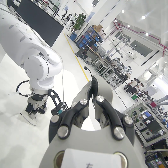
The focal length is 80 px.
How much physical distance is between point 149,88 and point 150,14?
481.8 centimetres

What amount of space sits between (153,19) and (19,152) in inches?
250.80

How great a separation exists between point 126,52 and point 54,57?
681.7cm

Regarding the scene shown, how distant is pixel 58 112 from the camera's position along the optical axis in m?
0.309

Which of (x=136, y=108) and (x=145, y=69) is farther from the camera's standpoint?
(x=145, y=69)

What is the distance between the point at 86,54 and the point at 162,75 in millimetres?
5885

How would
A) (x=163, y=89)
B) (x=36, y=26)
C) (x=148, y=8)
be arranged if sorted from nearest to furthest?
(x=36, y=26)
(x=148, y=8)
(x=163, y=89)

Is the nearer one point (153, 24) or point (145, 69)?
point (153, 24)

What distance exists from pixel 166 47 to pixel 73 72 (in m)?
5.925

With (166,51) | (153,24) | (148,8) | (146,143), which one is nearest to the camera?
(146,143)

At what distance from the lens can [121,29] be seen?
5.812m

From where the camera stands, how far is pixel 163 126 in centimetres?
195.0

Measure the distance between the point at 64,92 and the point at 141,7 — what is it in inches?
240.63

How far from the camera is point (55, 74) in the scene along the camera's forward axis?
279 mm

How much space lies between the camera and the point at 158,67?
520.6cm

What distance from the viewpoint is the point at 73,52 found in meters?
4.271

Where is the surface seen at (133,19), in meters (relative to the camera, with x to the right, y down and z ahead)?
(3.354, -4.374, 4.461)

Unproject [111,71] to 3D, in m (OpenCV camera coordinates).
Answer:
(1.753, -0.777, 4.641)

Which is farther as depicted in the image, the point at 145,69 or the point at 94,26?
the point at 145,69

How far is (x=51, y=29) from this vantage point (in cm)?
134.5

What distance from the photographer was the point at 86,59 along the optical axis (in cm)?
494.9

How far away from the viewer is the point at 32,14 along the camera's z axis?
1.043 meters

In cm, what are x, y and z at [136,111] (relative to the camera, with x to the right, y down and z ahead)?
(192.4, 100.9, 264.4)
